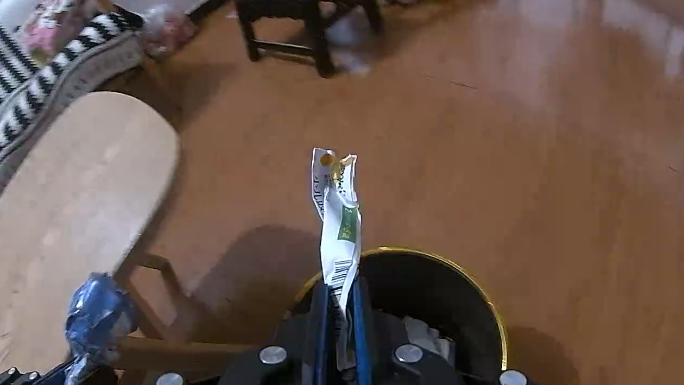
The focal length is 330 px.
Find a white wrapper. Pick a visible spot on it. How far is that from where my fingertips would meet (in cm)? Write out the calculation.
Where the fingertips would meet: at (343, 301), depth ≈ 12.9 cm
White wrapper: at (334, 195), depth ≈ 15.3 cm
Forward = object depth - fingertip depth = 15.3 - 12.9 = 2.4 cm
Right of the fingertips ≈ -0.4 cm
Down from the fingertips ≈ -4.3 cm
Distance = √(forward² + right² + down²) = √(2.4² + (-0.4)² + (-4.3)²) = 4.9 cm
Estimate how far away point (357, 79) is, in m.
0.963
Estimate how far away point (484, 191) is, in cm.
66.2
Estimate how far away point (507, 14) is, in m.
1.035
